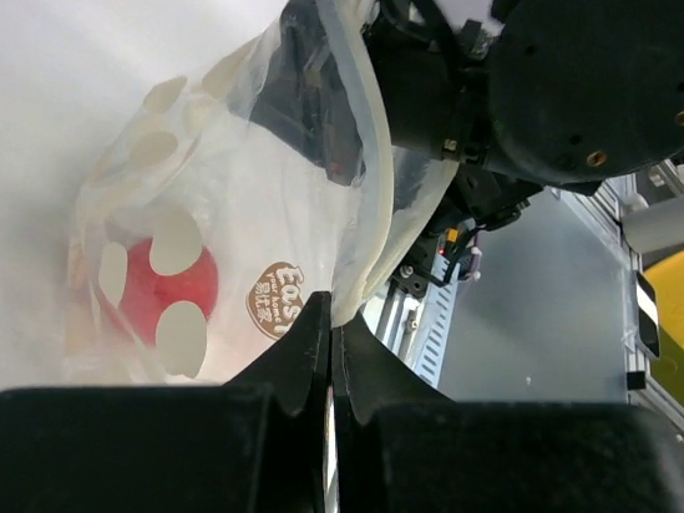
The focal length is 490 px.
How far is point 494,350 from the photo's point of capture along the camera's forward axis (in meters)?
0.563

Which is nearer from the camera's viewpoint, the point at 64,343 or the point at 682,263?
the point at 64,343

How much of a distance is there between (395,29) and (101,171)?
0.234m

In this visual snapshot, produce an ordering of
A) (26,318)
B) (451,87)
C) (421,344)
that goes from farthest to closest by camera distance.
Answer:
(421,344)
(26,318)
(451,87)

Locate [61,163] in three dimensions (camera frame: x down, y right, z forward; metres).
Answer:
(-0.062, -0.187, 0.316)

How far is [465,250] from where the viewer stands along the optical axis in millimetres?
577

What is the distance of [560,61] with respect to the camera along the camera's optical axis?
13.3cm

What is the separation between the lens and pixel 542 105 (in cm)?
13.9

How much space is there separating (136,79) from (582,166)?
34.3cm

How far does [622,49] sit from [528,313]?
550 mm

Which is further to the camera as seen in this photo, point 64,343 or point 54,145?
point 54,145

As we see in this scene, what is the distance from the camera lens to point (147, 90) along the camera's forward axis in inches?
14.65

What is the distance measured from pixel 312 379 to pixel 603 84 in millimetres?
111

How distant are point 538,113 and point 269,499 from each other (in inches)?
5.18

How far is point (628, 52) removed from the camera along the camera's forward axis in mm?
126

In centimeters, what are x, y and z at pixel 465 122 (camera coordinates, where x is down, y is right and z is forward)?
(-5.2, 4.8, 19.0)

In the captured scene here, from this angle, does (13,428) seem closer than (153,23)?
Yes

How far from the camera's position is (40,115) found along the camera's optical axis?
0.315 meters

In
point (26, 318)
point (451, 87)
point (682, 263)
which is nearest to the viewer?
point (451, 87)

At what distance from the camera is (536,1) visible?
131mm

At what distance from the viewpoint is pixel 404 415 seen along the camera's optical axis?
0.033m

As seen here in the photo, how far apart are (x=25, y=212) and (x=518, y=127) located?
29.1 cm

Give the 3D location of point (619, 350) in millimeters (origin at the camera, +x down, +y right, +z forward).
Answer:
(147, 434, 771)
